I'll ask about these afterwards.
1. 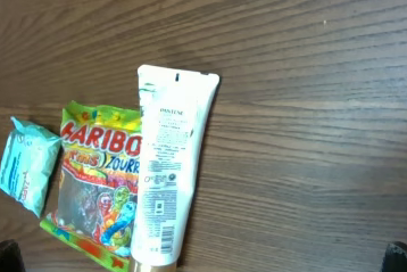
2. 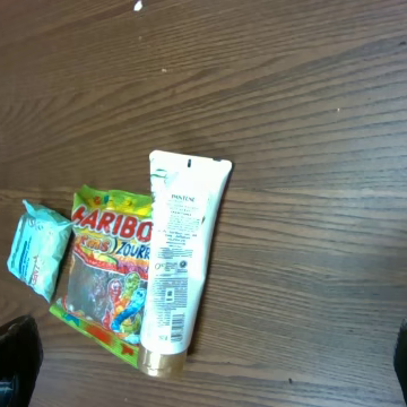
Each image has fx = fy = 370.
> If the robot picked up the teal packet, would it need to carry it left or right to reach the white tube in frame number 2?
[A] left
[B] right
B
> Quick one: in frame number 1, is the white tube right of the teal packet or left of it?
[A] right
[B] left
A
